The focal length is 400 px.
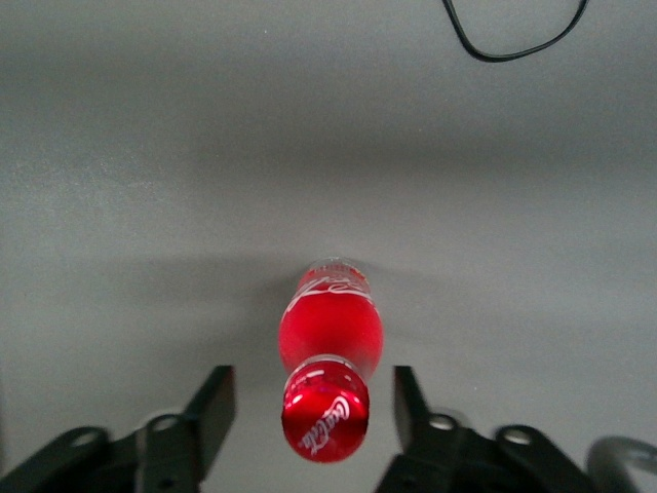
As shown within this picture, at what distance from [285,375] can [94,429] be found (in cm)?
21.2

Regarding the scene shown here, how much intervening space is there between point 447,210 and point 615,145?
0.134 metres

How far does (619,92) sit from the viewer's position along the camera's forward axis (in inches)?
11.28

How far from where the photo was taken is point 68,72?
28.2 centimetres

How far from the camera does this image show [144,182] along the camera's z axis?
0.953ft

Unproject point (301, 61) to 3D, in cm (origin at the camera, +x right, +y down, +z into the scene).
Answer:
(-2.3, -13.4, 28.3)

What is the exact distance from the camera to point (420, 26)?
28.1 cm

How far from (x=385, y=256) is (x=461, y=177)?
0.081m

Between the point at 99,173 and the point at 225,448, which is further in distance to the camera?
the point at 225,448

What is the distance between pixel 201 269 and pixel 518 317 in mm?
245

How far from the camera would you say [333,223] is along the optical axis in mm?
295

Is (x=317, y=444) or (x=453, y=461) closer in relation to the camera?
(x=453, y=461)

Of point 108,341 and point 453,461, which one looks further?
point 108,341

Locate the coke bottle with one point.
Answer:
[331, 330]

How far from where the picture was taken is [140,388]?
1.007 ft

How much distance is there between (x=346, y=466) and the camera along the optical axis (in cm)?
31.4

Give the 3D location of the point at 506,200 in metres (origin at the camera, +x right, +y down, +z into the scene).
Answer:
(0.129, -0.035, 0.294)

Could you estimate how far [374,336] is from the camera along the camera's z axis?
0.183 meters
